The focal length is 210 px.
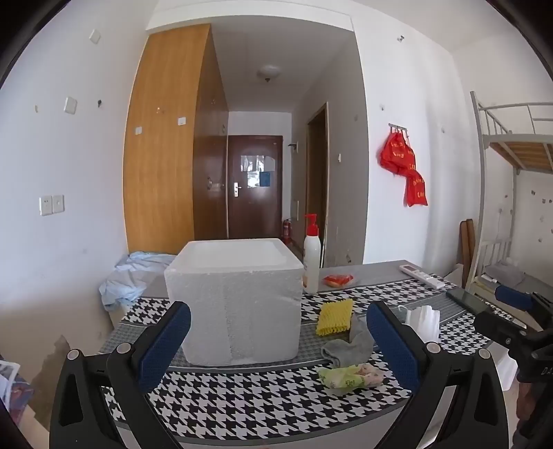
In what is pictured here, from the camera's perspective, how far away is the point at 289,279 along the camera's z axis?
0.262 m

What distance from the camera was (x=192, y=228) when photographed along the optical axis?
1416 millimetres

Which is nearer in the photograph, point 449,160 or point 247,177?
point 449,160

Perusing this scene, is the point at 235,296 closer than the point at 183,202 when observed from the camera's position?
Yes

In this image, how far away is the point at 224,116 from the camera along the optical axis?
9.105 ft

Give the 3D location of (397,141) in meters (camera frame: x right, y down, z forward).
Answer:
(0.899, -0.746, 1.295)

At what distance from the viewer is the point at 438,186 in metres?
1.514

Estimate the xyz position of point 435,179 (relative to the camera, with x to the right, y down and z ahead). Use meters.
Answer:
(1.434, -0.560, 1.491)

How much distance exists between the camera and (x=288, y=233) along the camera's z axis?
387.2 cm

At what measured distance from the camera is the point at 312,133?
8.742ft

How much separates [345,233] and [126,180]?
1.877 meters

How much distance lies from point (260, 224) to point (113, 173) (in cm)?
300.2

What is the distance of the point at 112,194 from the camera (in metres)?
1.113

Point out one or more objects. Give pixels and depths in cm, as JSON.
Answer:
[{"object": "red packet", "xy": [338, 280], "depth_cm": 55.2}, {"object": "houndstooth table", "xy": [242, 397], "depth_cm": 22.2}, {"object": "remote", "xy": [422, 276], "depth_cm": 54.5}, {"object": "white foam box", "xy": [233, 297], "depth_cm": 25.0}, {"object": "green tissue pack", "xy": [349, 376], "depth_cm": 21.7}, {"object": "pump bottle", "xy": [312, 256], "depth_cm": 49.8}]

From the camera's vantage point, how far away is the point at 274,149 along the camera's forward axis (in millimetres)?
3701

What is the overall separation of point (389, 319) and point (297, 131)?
371.4 centimetres

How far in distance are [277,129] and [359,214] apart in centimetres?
284.9

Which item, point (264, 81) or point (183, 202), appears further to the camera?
point (264, 81)
